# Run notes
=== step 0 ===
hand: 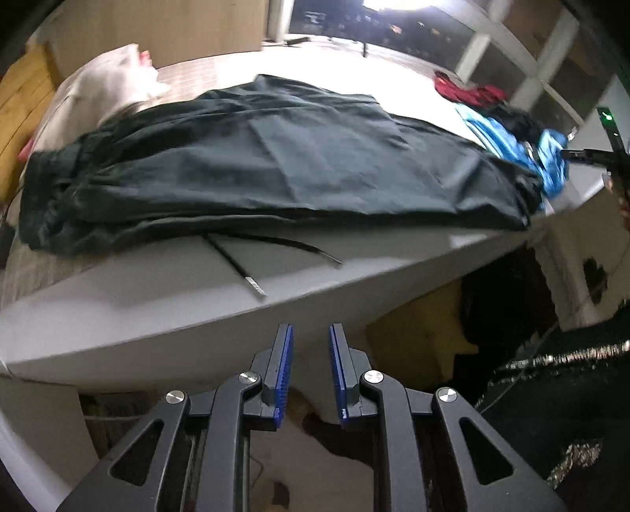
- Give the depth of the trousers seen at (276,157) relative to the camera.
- ~21.6 centimetres
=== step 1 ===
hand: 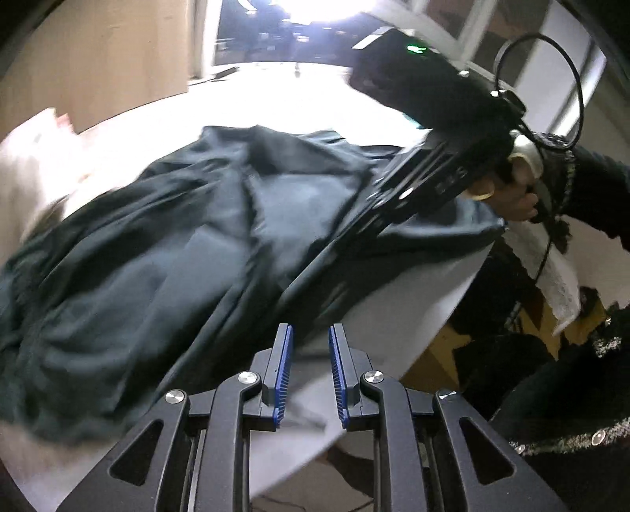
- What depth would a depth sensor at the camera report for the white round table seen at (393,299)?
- ~19.5 centimetres
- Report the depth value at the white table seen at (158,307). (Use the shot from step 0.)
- ~15.4 centimetres
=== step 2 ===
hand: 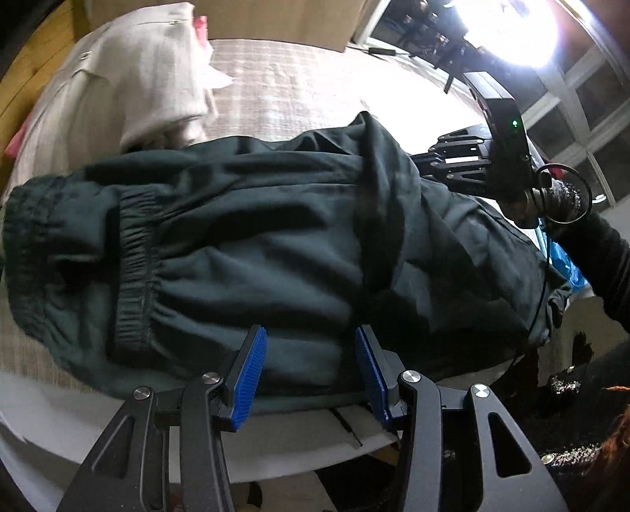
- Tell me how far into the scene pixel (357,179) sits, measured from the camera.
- ~18.6 centimetres
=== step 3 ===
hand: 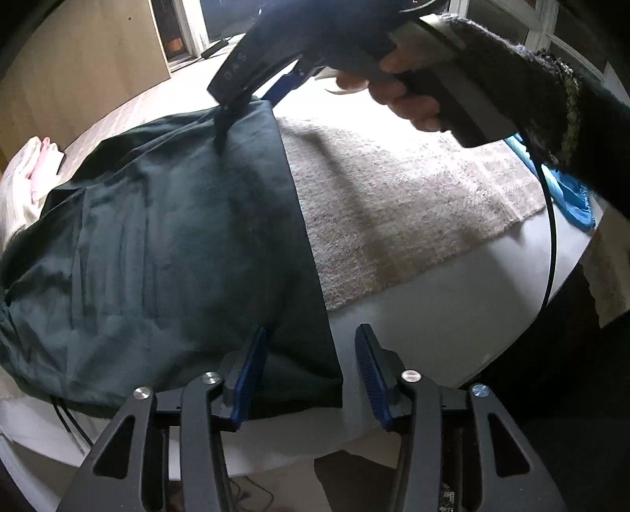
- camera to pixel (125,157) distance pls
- ~17.9 centimetres
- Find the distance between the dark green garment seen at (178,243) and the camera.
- ~14.9 centimetres
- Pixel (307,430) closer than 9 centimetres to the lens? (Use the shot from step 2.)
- no
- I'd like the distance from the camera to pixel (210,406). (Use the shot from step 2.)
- ~6.2 centimetres
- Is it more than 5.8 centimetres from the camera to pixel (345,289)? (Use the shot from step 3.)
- yes
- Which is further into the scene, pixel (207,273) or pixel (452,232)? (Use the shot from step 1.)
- pixel (452,232)
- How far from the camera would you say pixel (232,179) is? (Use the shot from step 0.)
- ~19.4 centimetres
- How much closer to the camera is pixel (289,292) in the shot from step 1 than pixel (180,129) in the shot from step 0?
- 4.7 centimetres
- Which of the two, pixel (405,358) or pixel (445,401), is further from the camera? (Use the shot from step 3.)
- pixel (405,358)
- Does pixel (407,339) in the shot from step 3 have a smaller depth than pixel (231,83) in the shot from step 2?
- yes
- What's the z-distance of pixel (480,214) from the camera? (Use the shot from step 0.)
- ~25.9 centimetres
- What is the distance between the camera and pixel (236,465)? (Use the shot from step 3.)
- ~10.1 centimetres
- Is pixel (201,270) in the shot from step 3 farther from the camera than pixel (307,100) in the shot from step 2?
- no
